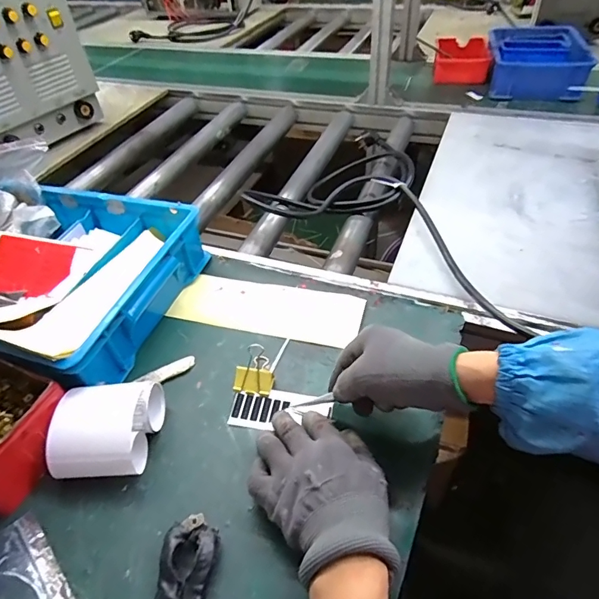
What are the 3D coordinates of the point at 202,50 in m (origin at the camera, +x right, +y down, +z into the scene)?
(-0.343, -0.877, 1.523)

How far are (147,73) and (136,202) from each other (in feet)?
3.464

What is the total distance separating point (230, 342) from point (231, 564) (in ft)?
0.793

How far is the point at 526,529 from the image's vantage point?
40.97 inches

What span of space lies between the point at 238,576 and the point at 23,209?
0.560 meters

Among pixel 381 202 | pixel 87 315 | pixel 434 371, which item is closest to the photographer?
pixel 434 371

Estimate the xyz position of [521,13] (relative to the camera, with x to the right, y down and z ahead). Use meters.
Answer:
(0.744, -0.957, 1.450)

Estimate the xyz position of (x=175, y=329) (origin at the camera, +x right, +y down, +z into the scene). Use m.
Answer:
(-0.158, 0.038, 0.552)

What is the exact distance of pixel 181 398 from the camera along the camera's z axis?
470 millimetres

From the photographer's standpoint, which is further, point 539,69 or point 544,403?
point 539,69

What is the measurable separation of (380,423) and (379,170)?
0.607 metres

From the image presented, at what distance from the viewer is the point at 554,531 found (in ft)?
3.365

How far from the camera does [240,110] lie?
1133 mm

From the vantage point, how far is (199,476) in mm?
413

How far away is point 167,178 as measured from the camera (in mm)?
913

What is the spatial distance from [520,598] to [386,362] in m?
0.953

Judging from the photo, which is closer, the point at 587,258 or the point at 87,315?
the point at 87,315

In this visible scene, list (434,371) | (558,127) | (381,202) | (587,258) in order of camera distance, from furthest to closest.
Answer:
1. (558,127)
2. (381,202)
3. (587,258)
4. (434,371)

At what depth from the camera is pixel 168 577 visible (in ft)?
1.093

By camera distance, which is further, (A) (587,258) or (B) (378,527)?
(A) (587,258)

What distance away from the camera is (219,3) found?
5.953 feet

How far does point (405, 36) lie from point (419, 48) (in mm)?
54

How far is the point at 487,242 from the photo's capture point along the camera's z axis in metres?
0.661
